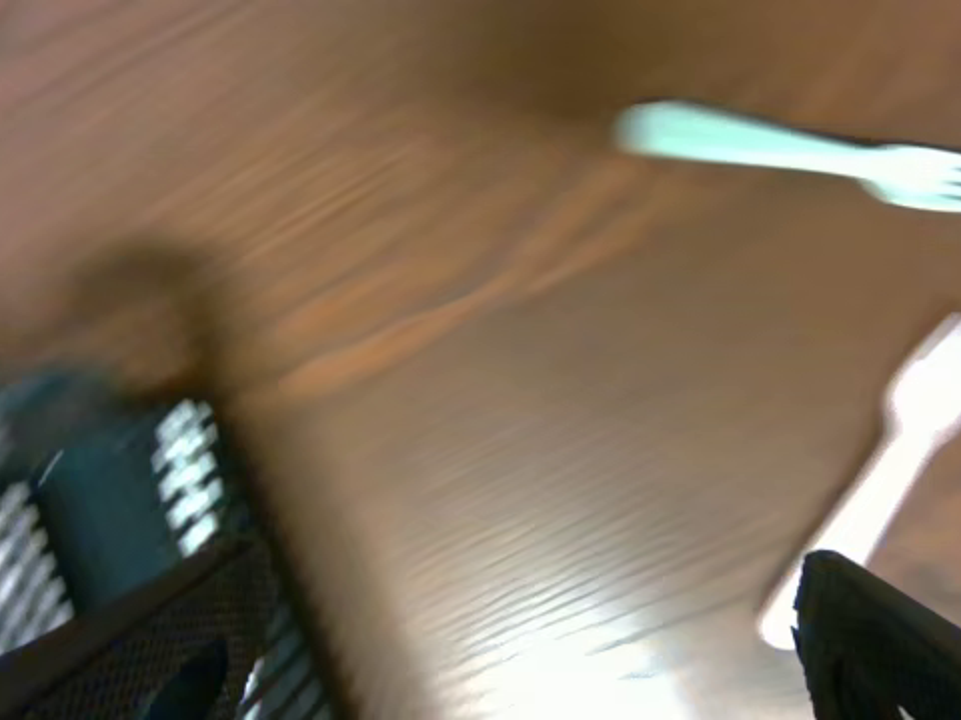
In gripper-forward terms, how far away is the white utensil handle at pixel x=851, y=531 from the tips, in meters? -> approximately 0.153 meters
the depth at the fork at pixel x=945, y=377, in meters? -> approximately 0.274 meters
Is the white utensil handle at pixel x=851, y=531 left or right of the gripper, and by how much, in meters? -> 0.139 meters right
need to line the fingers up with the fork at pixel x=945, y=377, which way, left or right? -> right
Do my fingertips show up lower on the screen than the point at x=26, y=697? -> no
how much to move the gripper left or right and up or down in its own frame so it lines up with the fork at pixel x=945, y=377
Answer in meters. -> 0.176 meters right / 0.050 meters down
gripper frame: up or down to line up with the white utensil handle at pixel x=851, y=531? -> down
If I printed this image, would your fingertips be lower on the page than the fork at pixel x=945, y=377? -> yes
